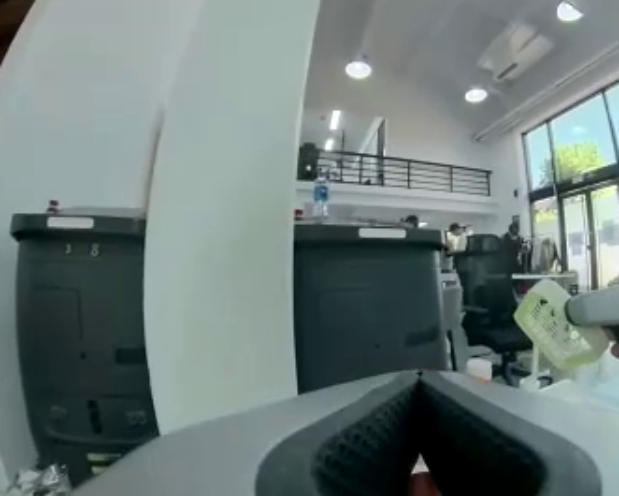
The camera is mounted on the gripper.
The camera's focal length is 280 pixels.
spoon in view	false
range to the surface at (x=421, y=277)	0.8 meters
